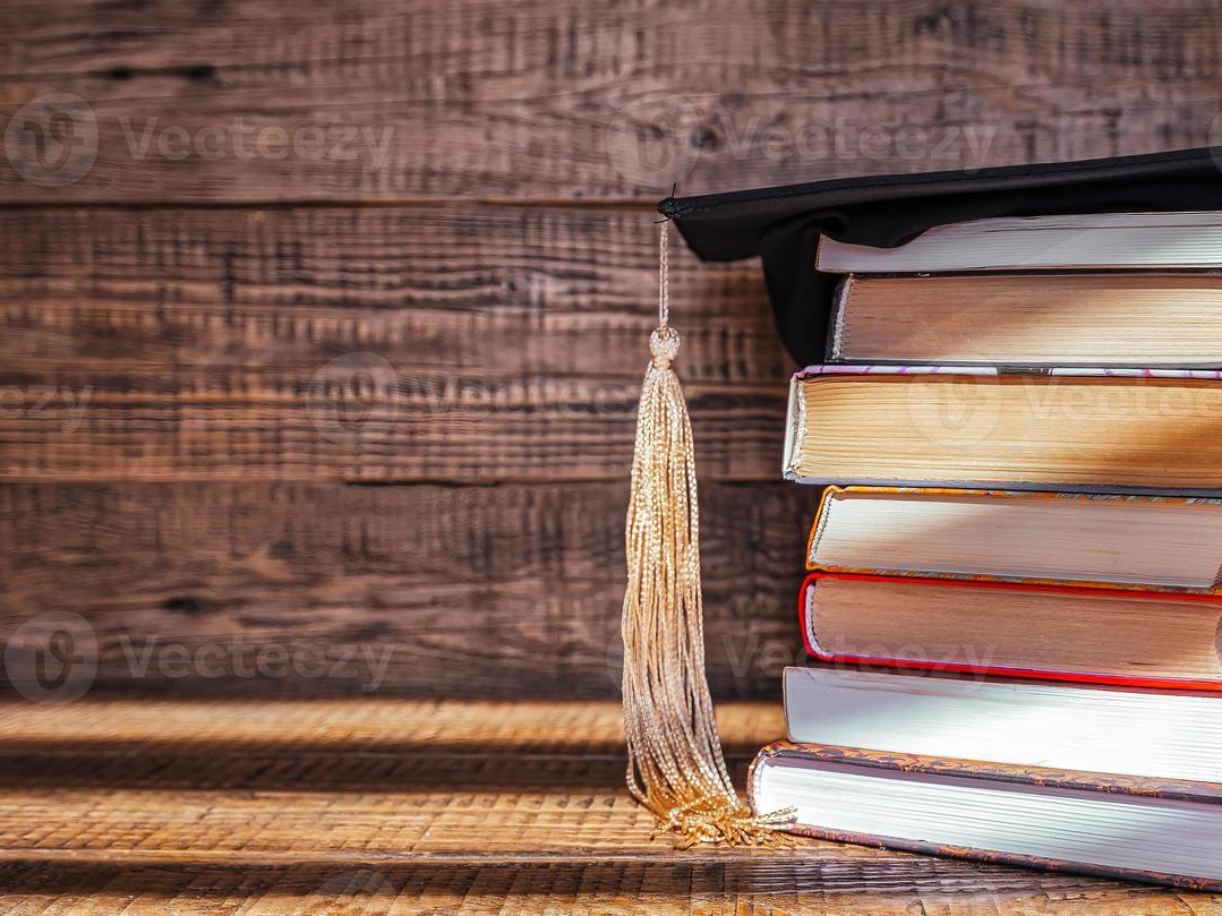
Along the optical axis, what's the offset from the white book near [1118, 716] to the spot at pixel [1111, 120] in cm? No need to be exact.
roughly 26 centimetres
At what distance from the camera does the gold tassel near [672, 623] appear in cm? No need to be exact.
roughly 69 centimetres
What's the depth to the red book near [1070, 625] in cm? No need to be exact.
roughly 63 centimetres
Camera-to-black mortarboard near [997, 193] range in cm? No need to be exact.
roughly 63 centimetres
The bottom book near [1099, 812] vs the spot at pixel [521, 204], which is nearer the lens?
the bottom book near [1099, 812]
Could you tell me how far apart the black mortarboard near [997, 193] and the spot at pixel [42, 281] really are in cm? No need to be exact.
roughly 52 centimetres
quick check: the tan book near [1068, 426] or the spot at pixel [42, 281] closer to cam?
the tan book near [1068, 426]
